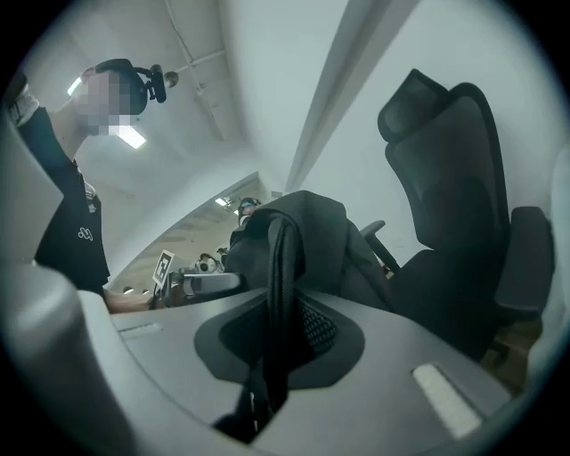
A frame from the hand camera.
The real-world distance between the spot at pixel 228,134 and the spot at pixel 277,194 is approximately 5.7 feet.
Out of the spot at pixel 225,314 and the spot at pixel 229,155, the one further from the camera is the spot at pixel 229,155.
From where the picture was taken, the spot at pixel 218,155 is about 8.3 feet away.
